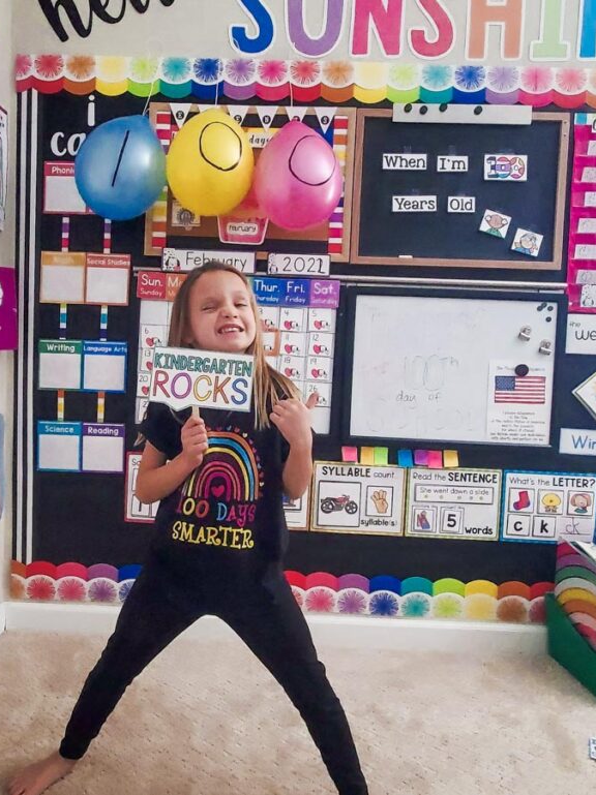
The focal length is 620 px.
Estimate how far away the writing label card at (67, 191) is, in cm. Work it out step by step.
Edges: (67, 161), (67, 215)
Actual span ~ 17.0 cm
Span in the image = 215 - 161 = 54 px
Depth = focal length * actual span / span in the image = 620 * 17.0 / 54 = 195.2 cm
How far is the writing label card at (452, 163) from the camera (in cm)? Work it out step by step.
Edges: (436, 163), (468, 163)
Actual span ~ 10.0 cm
Span in the image = 468 - 436 = 32 px
Depth = focal length * actual span / span in the image = 620 * 10.0 / 32 = 193.8 cm
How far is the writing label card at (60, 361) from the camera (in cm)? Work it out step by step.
Edges: (59, 339), (59, 389)
Actual span ~ 16.1 cm
Span in the image = 389 - 339 = 50 px
Depth = focal length * actual span / span in the image = 620 * 16.1 / 50 = 199.6 cm
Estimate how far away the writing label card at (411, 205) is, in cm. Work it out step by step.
Edges: (391, 204), (437, 204)
Actual span ~ 14.1 cm
Span in the image = 437 - 391 = 46 px
Depth = focal length * actual span / span in the image = 620 * 14.1 / 46 = 190.0 cm
